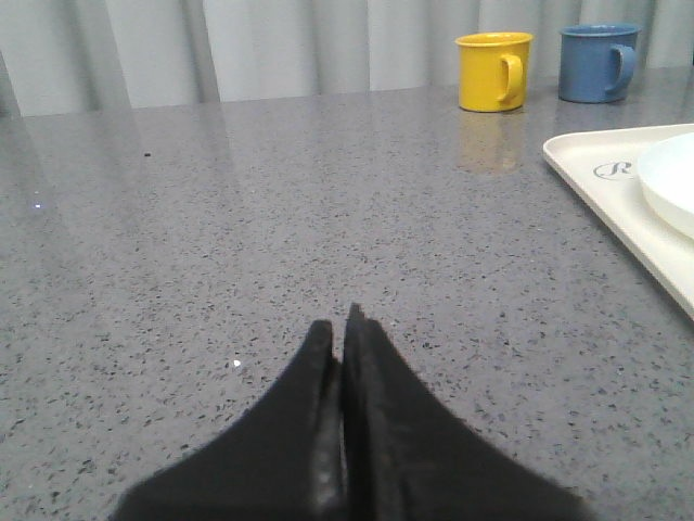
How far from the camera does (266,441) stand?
2.77 inches

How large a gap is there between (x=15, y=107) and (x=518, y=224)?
0.68m

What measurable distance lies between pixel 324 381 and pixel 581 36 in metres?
0.54

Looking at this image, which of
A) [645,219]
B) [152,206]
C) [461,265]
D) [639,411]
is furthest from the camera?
[152,206]

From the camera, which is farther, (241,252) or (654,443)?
(241,252)

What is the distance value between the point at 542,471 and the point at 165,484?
144 millimetres

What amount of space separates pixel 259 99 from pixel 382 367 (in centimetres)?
64.9

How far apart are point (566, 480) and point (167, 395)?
0.484 ft

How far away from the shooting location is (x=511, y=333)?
229mm

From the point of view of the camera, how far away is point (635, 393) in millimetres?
194

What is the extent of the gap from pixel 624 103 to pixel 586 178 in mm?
224

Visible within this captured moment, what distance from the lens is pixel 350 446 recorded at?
0.10 metres

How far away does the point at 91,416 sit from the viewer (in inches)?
8.13

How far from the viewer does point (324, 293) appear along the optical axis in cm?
26.9

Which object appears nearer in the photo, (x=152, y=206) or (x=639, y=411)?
(x=639, y=411)

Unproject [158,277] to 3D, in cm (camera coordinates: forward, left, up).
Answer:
(29.9, 10.6, -2.3)

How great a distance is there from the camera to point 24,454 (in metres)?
0.19

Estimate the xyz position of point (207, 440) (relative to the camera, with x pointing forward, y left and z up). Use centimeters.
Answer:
(18.9, 5.0, -7.2)

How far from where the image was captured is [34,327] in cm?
26.4

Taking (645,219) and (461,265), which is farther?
(645,219)

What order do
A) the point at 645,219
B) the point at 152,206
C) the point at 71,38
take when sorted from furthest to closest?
the point at 71,38, the point at 152,206, the point at 645,219

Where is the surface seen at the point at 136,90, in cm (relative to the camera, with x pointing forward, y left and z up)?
(69.3, 27.4, 18.8)

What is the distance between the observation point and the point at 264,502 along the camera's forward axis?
2.20 inches
